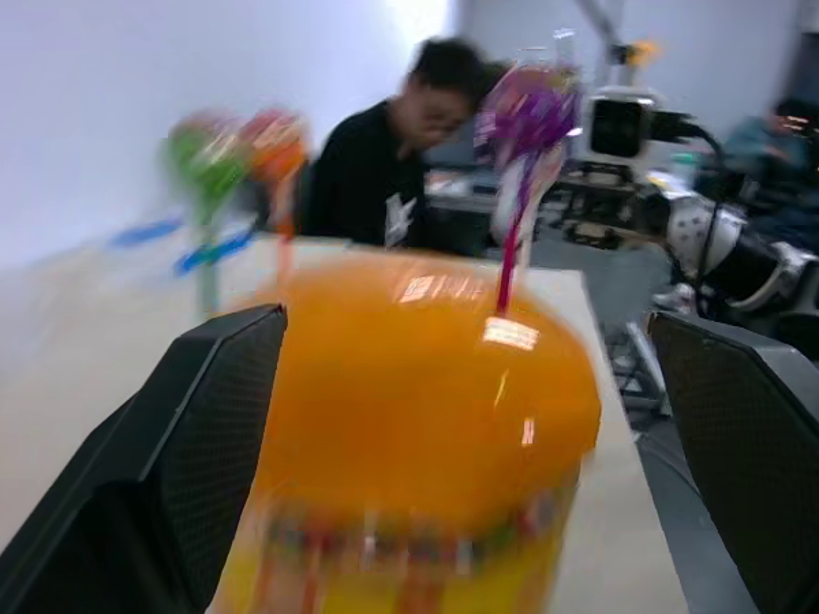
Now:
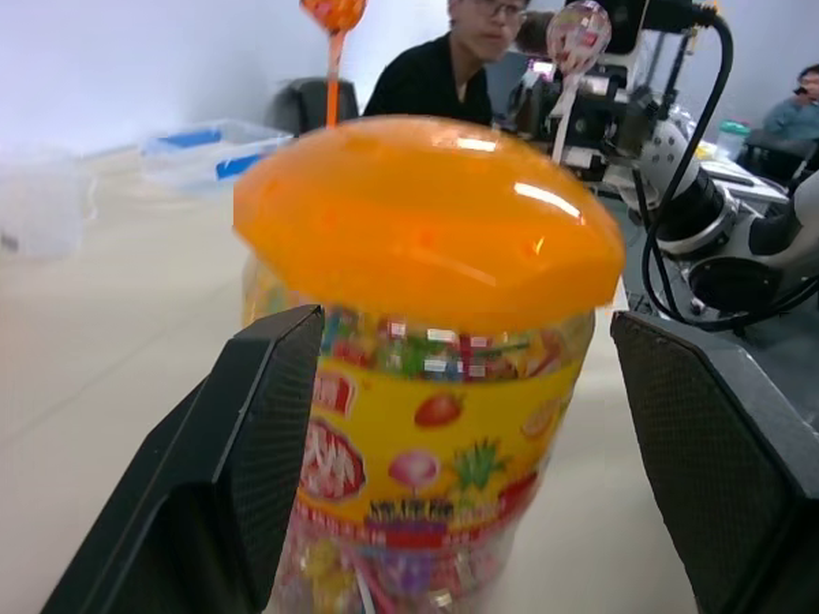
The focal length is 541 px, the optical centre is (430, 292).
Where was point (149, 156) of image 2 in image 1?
[105, 258]
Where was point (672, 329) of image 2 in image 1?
on the gripper
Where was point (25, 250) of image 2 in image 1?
out of view
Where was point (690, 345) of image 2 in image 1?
on the gripper
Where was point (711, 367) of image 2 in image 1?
on the gripper
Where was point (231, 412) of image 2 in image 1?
on the gripper
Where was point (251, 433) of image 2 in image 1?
on the gripper
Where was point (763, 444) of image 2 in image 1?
on the gripper
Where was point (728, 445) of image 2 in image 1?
on the gripper
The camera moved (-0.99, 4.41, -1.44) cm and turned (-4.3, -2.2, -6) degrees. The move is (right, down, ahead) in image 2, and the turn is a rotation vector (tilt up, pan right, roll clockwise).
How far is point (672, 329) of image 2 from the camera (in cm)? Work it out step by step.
Match in image 1: it moves with the camera, so can't triangulate
Depth: about 8.5 cm
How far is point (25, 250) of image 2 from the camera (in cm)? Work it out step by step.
Match in image 1: out of view, so can't triangulate
Depth: about 45.8 cm
